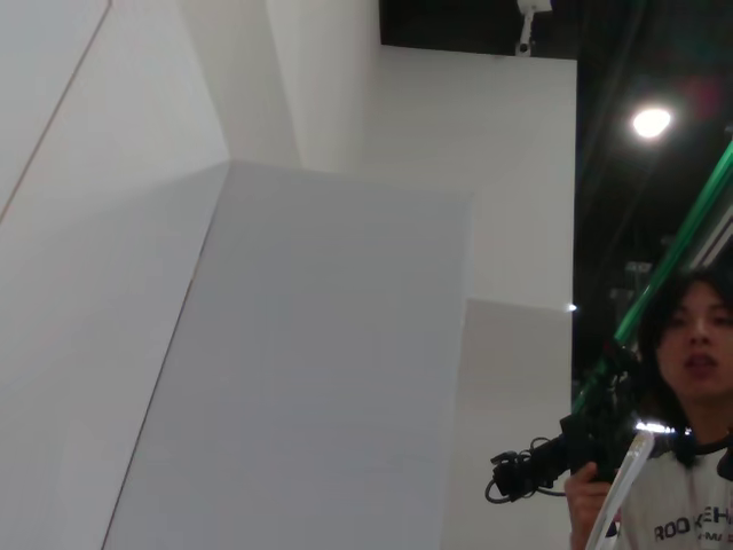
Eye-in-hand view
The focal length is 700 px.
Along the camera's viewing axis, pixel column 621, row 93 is 3.69 m out.
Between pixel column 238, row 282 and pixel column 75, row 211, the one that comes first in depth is pixel column 75, row 211.
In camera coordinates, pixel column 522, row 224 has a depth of 2.27 m.
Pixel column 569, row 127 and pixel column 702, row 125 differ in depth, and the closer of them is pixel column 569, row 127.
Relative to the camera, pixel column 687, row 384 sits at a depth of 1.06 m.
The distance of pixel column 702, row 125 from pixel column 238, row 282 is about 3.42 m.
